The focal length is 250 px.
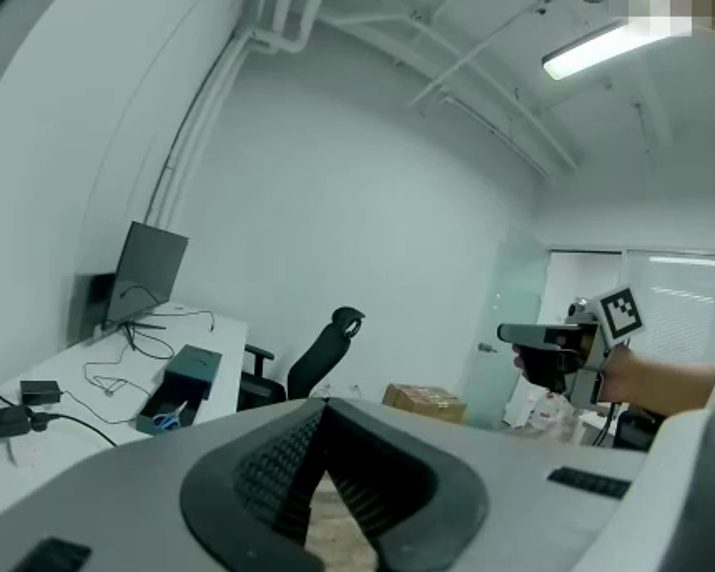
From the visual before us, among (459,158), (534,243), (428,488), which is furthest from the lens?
(534,243)

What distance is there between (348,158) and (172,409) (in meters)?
1.96

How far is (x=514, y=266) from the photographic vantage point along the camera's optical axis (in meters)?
2.74

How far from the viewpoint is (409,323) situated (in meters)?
2.25

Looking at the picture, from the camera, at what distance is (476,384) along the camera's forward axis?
263.0 centimetres

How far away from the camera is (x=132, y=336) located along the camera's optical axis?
28.96 inches

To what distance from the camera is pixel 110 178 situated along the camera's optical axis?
23.88 inches

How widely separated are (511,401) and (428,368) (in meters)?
1.52

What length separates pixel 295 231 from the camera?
1.76 m

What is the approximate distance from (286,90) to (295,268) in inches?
56.00

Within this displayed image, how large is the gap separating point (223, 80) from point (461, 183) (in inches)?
88.60

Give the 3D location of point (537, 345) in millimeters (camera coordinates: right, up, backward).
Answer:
(234, -76, -292)

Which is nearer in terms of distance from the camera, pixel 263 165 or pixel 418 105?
pixel 263 165

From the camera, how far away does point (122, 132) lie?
1.867 feet

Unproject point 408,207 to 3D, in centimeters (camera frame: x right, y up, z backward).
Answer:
(44.9, 68.4, -213.3)

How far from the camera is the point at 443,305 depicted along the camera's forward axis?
93.94 inches

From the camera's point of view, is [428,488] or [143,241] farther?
[143,241]

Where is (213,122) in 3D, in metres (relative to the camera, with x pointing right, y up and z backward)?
(-0.884, 1.049, -1.255)

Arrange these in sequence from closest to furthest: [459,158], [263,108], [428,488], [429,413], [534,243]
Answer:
[428,488] < [263,108] < [429,413] < [459,158] < [534,243]

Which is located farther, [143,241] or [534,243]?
[534,243]

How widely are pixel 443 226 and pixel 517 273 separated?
49.30 inches

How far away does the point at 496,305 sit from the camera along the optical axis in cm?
266.5

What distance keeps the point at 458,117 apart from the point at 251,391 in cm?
305.5
